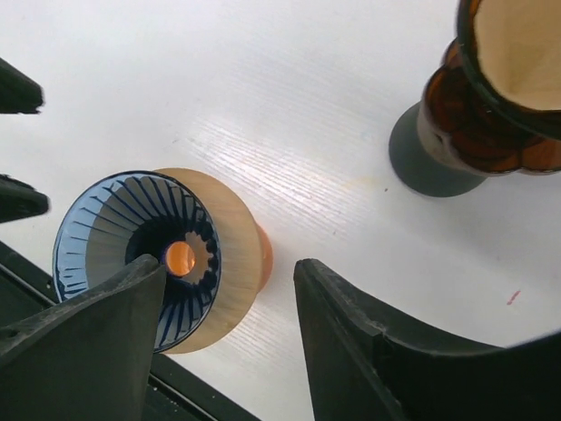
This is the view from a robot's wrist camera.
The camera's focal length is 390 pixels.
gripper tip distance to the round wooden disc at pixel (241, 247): 3.7 inches.
